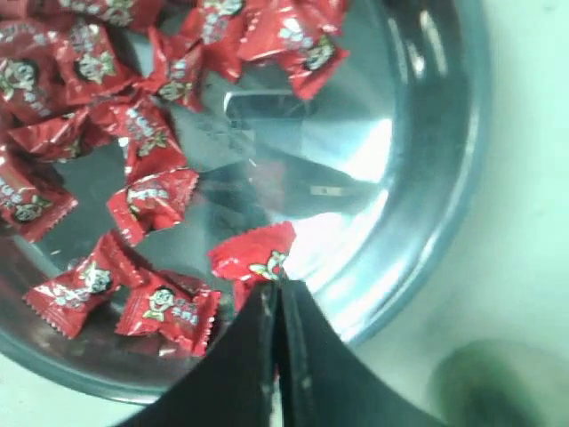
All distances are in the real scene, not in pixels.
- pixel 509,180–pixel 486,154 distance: 0.7 in
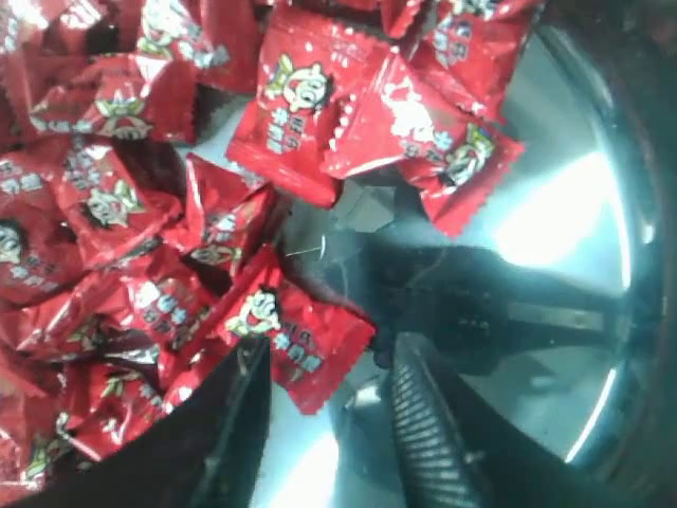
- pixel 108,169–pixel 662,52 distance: 4.9 in
